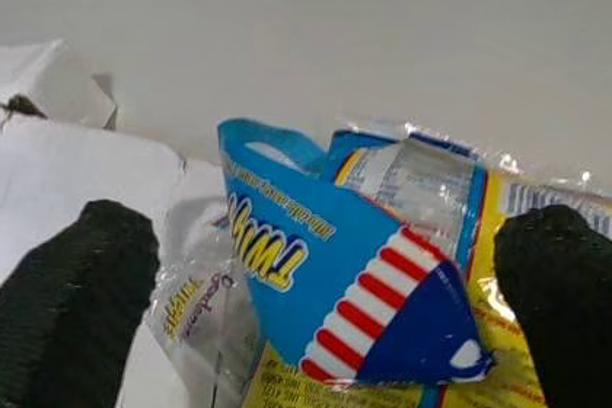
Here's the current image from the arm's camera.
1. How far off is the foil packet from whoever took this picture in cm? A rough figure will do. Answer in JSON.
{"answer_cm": 12}
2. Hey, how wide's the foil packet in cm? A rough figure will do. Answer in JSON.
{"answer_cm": 4}
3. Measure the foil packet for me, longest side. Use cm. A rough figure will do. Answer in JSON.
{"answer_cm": 7}
